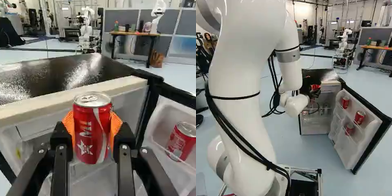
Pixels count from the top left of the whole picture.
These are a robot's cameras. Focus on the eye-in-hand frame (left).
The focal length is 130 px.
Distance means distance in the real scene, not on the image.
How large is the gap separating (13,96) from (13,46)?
5.605 meters

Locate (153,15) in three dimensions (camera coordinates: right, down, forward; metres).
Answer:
(1.068, -1.573, 2.407)

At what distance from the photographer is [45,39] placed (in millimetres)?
6091

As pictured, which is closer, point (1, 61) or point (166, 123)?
point (166, 123)

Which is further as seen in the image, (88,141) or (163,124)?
(163,124)

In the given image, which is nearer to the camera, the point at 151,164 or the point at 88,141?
the point at 151,164

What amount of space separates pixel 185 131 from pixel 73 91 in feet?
0.978

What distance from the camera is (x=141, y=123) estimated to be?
18.87 inches

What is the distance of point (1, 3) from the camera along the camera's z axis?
4173mm

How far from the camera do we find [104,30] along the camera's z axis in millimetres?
3342

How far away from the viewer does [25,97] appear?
302 mm

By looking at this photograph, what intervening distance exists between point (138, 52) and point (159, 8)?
48.65 inches

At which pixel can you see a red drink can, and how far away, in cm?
(91, 129), 17.7 cm

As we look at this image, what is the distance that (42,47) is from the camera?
14.986 ft

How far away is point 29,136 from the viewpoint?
0.336m

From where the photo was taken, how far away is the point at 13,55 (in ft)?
11.929

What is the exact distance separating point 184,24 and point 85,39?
2313 mm

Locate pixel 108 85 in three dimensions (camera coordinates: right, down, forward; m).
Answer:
(0.030, -0.035, 0.355)
